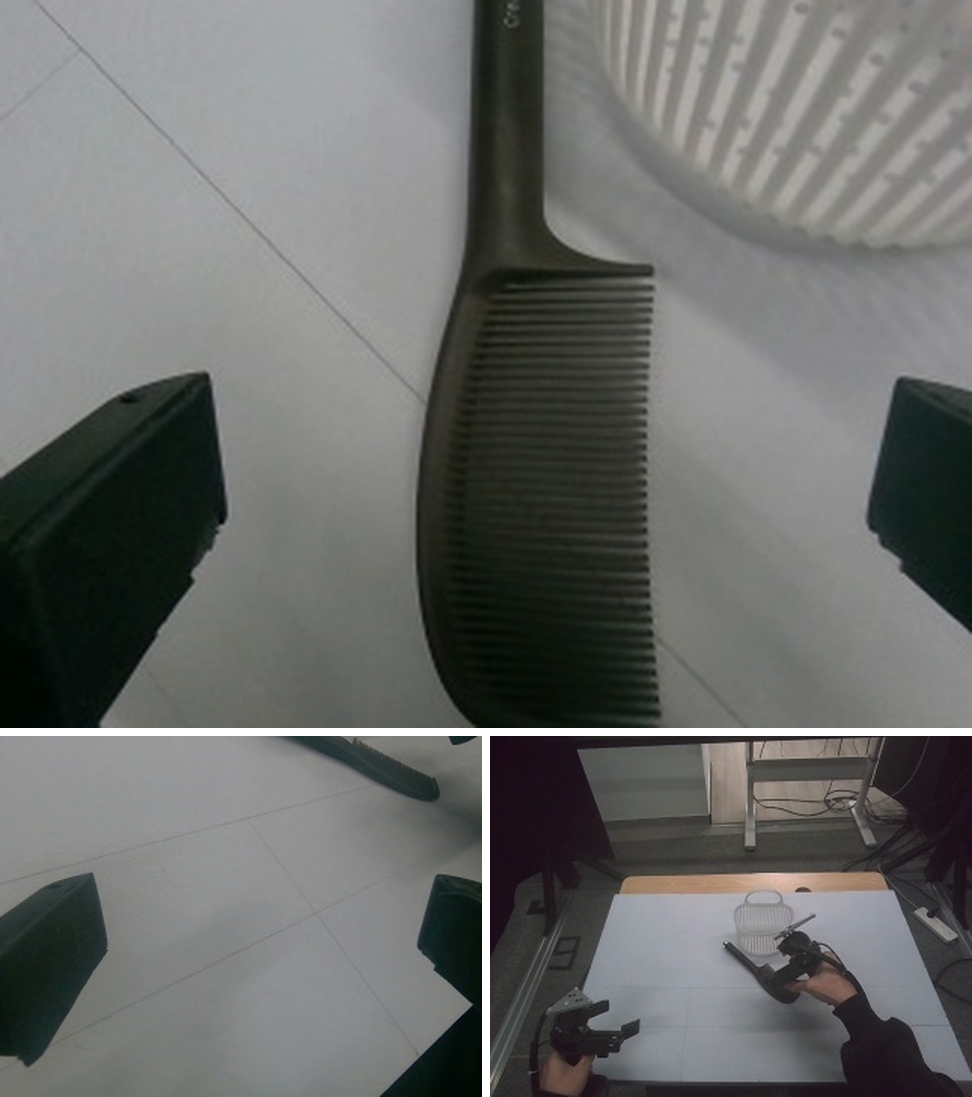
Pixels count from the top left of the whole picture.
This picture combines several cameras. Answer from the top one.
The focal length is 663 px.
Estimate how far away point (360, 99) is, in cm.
18.6
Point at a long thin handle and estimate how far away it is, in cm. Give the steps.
Position in the image: (509, 140)
Edge pixels: (471, 129), (541, 129)
Apparent size = 541 - 471 = 70 px
Actual size ~ 1.8 cm
Depth = focal length * actual size / apparent size = 663 * 1.8 / 70 = 17.0 cm
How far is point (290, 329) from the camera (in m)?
0.173
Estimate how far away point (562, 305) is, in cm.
15.5
